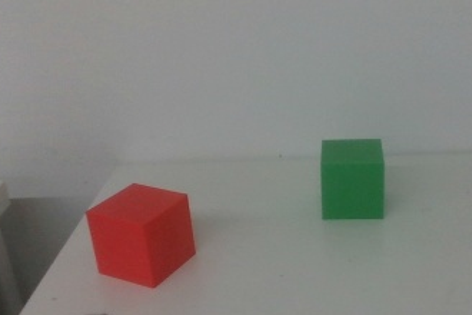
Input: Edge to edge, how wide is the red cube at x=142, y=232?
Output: approx. 7.2 centimetres
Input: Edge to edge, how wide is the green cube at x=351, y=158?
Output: approx. 5.0 centimetres
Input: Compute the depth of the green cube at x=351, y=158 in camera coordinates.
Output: approx. 52.0 centimetres
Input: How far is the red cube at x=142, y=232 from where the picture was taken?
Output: approx. 44.4 centimetres
